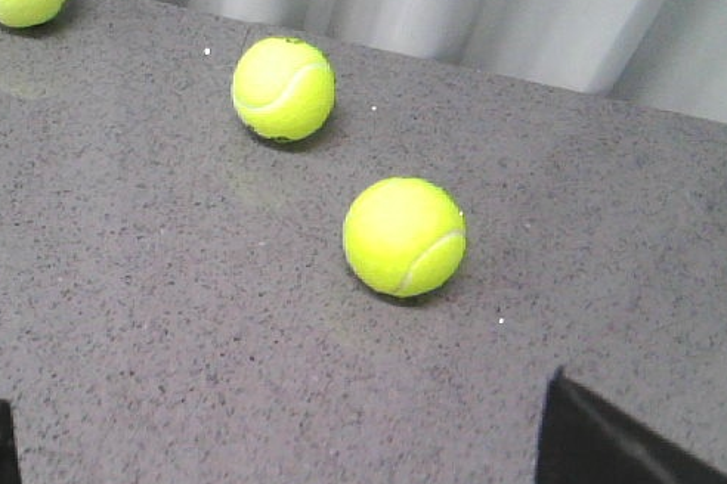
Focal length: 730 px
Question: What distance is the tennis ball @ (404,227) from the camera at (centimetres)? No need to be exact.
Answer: 38 centimetres

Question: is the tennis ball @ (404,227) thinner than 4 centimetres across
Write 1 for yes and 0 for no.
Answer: 0

